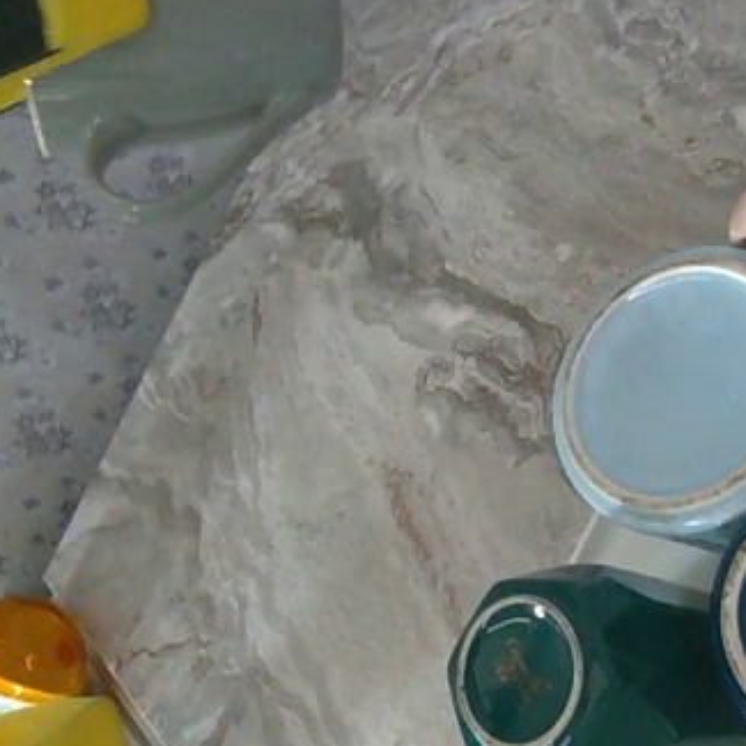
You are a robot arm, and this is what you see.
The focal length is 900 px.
[request] Horizontally, is the light blue mug located at <708, 393> on the left of the gripper?
[reply] no
[request] Assess: does a 10 in forward motion of the gripper leave the fingertips short of the light blue mug located at <708, 393>?
[reply] no
